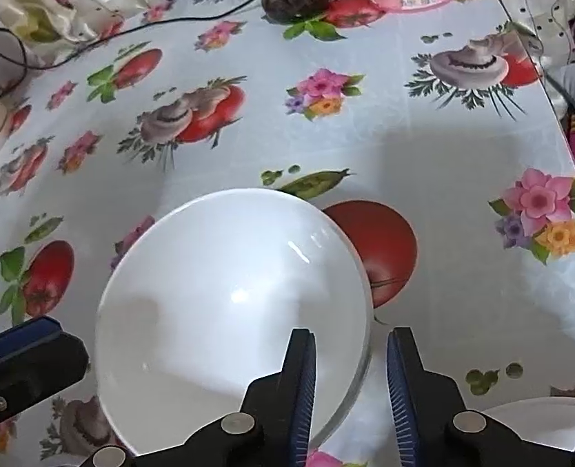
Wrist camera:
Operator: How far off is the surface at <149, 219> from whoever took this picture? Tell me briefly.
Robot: Roughly 290 millimetres.
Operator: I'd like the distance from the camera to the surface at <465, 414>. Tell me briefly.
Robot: Approximately 77 millimetres.
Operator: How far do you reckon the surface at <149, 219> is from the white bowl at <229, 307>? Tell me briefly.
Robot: Just about 140 millimetres.
